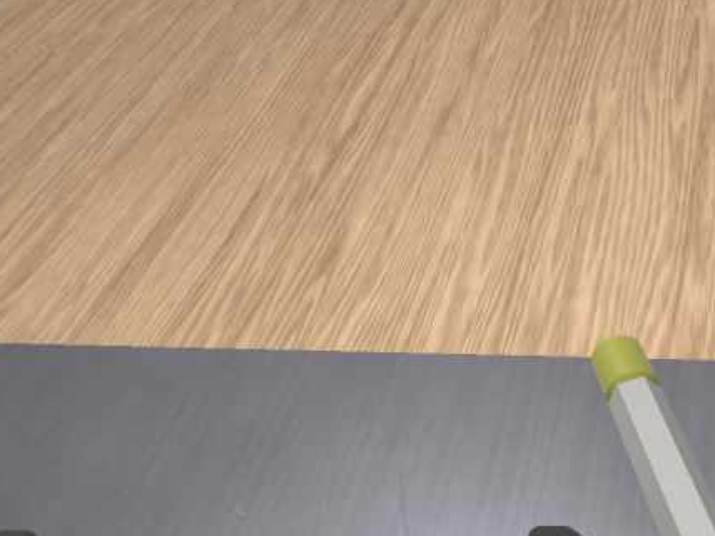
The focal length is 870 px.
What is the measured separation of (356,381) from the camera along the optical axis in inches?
6.36

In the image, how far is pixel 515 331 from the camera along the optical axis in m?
1.24

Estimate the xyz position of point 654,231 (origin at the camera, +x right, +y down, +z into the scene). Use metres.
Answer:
(0.445, -0.055, 1.288)

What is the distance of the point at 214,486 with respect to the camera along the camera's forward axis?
15.5 cm

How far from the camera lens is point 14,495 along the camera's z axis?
6.77 inches

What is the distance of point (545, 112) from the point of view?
1622mm

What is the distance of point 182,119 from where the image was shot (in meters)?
2.16

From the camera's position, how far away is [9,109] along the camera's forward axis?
8.696 ft

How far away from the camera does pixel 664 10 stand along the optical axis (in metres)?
1.75

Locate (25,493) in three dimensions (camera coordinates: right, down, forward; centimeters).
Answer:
(-6.4, 4.3, 17.1)

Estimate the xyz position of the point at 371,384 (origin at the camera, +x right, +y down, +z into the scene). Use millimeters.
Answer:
(3, 21, 160)

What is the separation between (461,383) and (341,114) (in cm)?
178.2

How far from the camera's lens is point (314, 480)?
0.486 feet
